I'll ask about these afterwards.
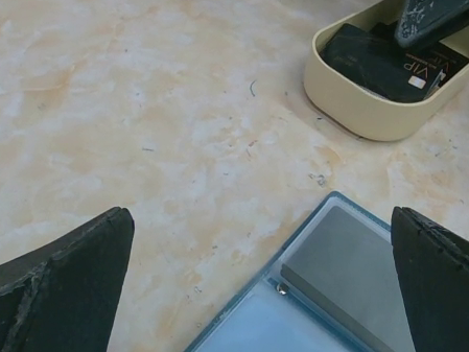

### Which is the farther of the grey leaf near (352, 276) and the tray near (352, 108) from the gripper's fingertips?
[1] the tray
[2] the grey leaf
1

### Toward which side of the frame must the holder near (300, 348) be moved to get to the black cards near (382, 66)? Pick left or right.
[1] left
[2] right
2

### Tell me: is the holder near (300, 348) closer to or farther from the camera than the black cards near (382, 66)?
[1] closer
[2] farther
1

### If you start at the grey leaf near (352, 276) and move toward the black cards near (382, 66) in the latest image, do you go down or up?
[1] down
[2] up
2

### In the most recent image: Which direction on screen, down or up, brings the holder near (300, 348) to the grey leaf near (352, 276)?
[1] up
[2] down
1

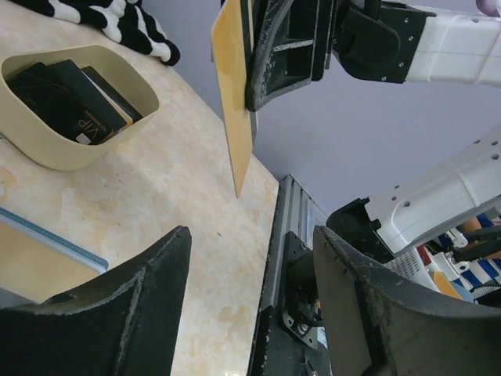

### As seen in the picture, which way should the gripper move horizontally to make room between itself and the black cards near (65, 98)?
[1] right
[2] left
1

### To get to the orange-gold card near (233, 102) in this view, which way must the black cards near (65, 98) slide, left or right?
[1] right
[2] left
1

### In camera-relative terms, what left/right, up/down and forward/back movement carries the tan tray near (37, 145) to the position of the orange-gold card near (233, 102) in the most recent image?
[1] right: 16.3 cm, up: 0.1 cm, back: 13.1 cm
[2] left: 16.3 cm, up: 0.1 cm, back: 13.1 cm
1

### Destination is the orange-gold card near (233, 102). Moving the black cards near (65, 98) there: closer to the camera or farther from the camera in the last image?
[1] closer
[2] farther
1

